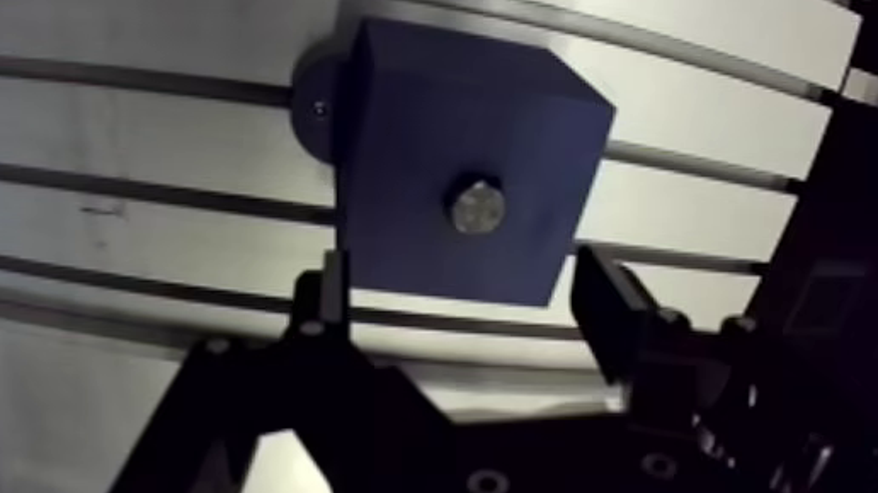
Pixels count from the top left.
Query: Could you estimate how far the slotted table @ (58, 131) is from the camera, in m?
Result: about 0.257 m
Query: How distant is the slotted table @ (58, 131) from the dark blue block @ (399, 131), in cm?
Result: about 15.4 cm
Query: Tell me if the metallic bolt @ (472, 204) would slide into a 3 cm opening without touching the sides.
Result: yes
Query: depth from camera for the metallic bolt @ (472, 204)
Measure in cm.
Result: about 19.4 cm
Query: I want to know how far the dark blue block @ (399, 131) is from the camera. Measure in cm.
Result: about 18.8 cm
